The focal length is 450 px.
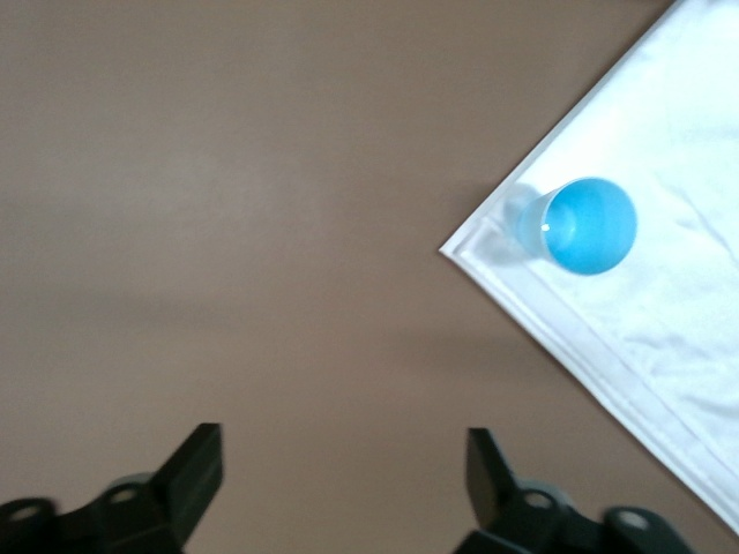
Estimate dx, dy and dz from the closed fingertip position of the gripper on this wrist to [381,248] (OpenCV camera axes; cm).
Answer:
(1.8, -9.2, 23.5)

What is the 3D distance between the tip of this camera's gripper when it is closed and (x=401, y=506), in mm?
304

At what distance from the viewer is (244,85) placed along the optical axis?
375 mm

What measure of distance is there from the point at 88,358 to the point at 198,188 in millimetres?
179

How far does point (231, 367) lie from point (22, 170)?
240 mm

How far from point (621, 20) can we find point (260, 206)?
0.359m

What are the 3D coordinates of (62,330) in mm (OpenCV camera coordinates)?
(-271, 43, 387)

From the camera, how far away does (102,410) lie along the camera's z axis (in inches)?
15.56

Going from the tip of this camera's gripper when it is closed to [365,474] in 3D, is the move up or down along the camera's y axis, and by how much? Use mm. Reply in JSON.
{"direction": "down", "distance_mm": 120}

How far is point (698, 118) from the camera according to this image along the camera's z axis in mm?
398

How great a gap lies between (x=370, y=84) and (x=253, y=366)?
266 mm

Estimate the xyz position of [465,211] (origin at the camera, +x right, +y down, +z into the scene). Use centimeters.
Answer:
(8.3, -6.3, 40.0)

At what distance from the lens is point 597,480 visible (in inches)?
17.09

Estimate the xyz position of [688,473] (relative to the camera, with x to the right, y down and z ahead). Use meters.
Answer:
(0.313, 0.190, 0.439)

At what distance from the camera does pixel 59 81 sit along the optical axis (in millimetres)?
368

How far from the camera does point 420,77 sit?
38.3 centimetres

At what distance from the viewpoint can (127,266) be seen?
0.385 metres

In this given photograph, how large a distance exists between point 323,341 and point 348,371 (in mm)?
36

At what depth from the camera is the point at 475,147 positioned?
394mm

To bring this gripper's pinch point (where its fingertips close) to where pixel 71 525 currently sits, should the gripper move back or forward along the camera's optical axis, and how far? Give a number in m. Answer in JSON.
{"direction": "back", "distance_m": 0.061}

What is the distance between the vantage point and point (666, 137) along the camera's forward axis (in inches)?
15.71

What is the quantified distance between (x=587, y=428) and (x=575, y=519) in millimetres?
369
